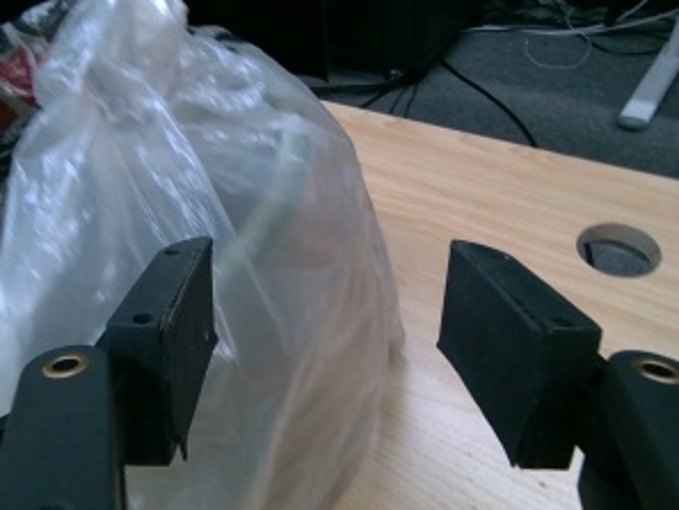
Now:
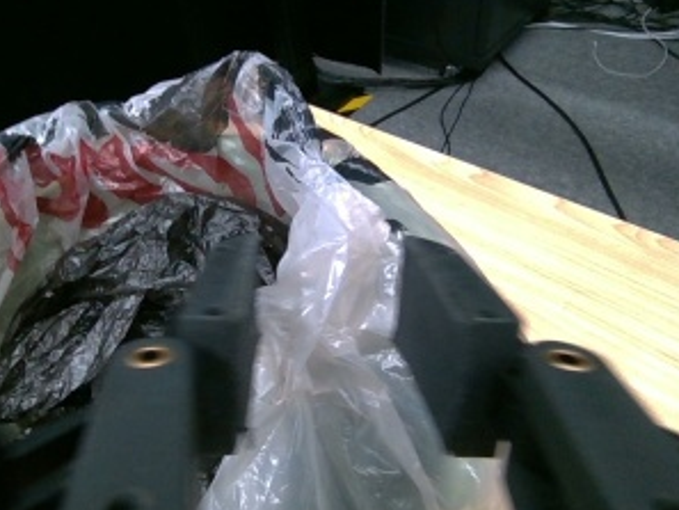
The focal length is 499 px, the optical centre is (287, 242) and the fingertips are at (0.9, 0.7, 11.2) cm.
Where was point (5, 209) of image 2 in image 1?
out of view
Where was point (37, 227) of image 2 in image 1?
out of view
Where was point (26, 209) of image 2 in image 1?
out of view
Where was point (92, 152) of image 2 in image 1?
out of view
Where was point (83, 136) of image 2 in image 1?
out of view
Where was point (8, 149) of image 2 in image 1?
out of view
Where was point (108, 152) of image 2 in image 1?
[15, 63]
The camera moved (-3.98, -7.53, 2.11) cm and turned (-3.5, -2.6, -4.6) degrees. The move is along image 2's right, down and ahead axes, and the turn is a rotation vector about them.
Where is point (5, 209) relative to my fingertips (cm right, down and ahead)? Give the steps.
Same point in image 1: out of view, so can't triangulate
Estimated depth ≈ 19.0 cm
Right of the camera = (x - centre x) * depth / focal length = (5 - 287) * 19.0 / 499 = -10.7 cm
Down from the camera = (y - centre y) * depth / focal length = (209 - 242) * 19.0 / 499 = -1.3 cm
Offset = (right, down, depth) - fingertips = (-10.7, -1.3, 19.0) - (0.9, 0.7, 11.2) = (-11.6, -2.0, 7.8) cm
Between the fingers? no
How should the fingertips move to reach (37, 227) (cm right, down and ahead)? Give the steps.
Same point in image 1: out of view, so can't triangulate
Estimated depth ≈ 21.0 cm
Right of the camera = (x - centre x) * depth / focal length = (37 - 287) * 21.0 / 499 = -10.5 cm
Down from the camera = (y - centre y) * depth / focal length = (227 - 242) * 21.0 / 499 = -0.6 cm
Offset = (right, down, depth) - fingertips = (-10.5, -0.6, 21.0) - (0.9, 0.7, 11.2) = (-11.4, -1.3, 9.8) cm
Between the fingers? no
